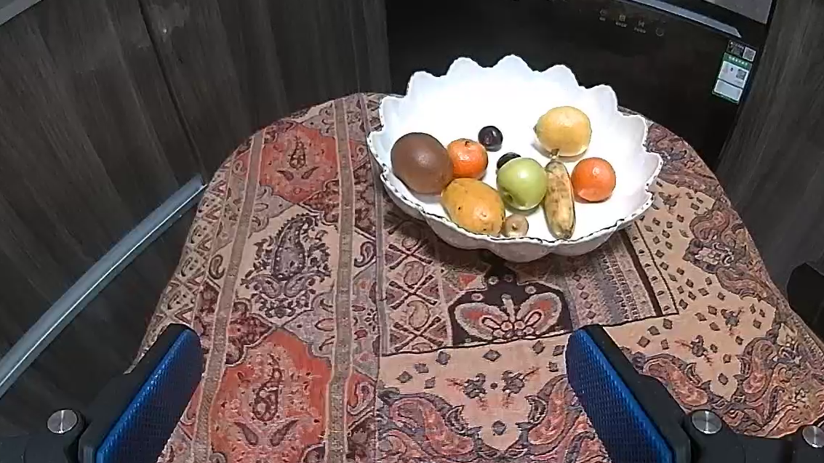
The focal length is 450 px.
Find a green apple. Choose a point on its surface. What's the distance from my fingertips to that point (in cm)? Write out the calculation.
Where the fingertips would meet: pixel (382, 316), depth ≈ 13.1 cm
Green apple: pixel (521, 184), depth ≈ 38.8 cm
Ahead = object depth − fingertip depth = 38.8 − 13.1 = 25.7 cm
Right of the fingertips ≈ 12.3 cm
Down from the fingertips ≈ -4.9 cm
Straight-line distance = √(ahead² + right² + down²) = √(25.7² + 12.3² + (-4.9)²) = 28.9 cm
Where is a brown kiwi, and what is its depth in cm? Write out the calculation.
Position in the image: (420, 162)
Opposite edges: (398, 139), (445, 186)
Size in the image = √((445 − 398)² + (186 − 139)²) = 66 px
True size ≈ 6.1 cm
Depth = focal length × true size ÷ size in the image = 450 × 6.1 ÷ 66 = 41.6 cm
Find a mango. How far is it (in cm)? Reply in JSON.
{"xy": [471, 206], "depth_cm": 37.7}
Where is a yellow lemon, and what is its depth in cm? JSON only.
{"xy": [564, 131], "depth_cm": 43.2}
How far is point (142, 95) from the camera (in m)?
0.46
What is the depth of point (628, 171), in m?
0.40
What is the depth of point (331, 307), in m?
0.36
